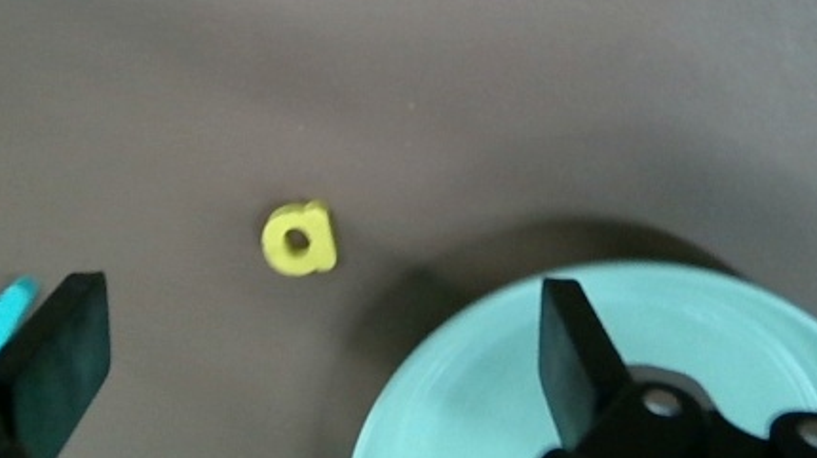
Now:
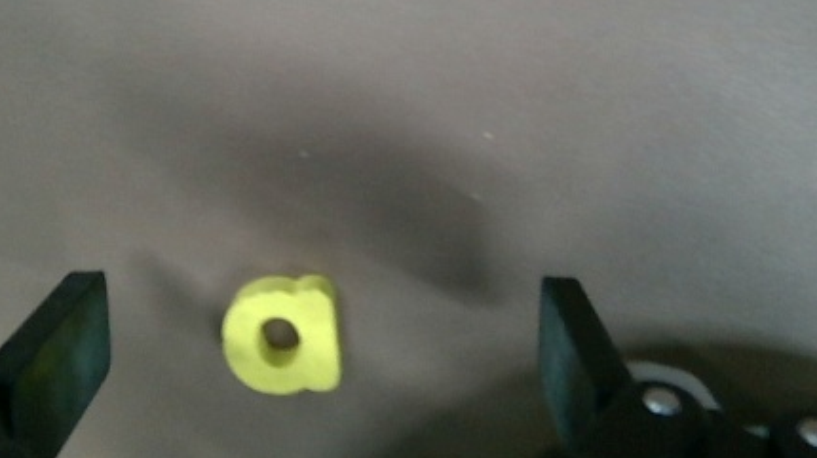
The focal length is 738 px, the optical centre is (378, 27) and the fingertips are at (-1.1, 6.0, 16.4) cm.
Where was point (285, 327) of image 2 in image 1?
[299, 234]
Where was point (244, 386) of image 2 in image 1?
[276, 272]
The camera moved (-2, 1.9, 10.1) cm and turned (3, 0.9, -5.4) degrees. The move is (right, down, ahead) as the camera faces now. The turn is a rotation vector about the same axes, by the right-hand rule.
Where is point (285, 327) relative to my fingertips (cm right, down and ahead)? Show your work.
Match in image 1: (299, 234)
Lens distortion: small
With the camera's turn undone = (299, 234) rotated by (-3, -0.9, 5.4) degrees = (265, 268)
Disparity in y = 268 - 327 = -59 px
Pixels from centre = 268 - 27 = 241 px
Depth = (focal length * move down - pixels from centre * move ahead) / disparity = (738 * 1.9 - 241 * 10.1) / (-59) = (1402.2 - 2434.1) / (-59) = -1031.9 / (-59) = 17.5 cm
Right of the camera = (x - centre x) * depth / focal length = (285 - 378) * 17.5 / 738 = -2.2 cm
Down from the camera = (y - centre y) * depth / focal length = (327 - 27) * 17.5 / 738 = 7.1 cm
From the fingertips = (right, down, depth) - fingertips = (-2.2, 7.1, 17.5) - (-1.1, 6.0, 16.4) = (-1.1, 1.1, 1.1) cm
Between the fingers? maybe
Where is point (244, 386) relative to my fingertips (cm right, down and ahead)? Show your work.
Match in image 1: (276, 272)
Lens distortion: small
With the camera's turn undone = (276, 272) rotated by (-3, -0.9, 5.4) degrees = (237, 305)
Disparity in y = 305 - 386 = -81 px
Pixels from centre = 305 - 27 = 278 px
Depth = (focal length * move down - pixels from centre * move ahead) / disparity = (738 * 1.9 - 278 * 10.1) / (-81) = (1402.2 - 2807.8) / (-81) = -1405.6 / (-81) = 17.4 cm
Right of the camera = (x - centre x) * depth / focal length = (244 - 378) * 17.4 / 738 = -3.2 cm
Down from the camera = (y - centre y) * depth / focal length = (386 - 27) * 17.4 / 738 = 8.5 cm
From the fingertips = (right, down, depth) - fingertips = (-3.2, 8.5, 17.4) - (-1.1, 6.0, 16.4) = (-2.1, 2.5, 1.0) cm
Between the fingers? no
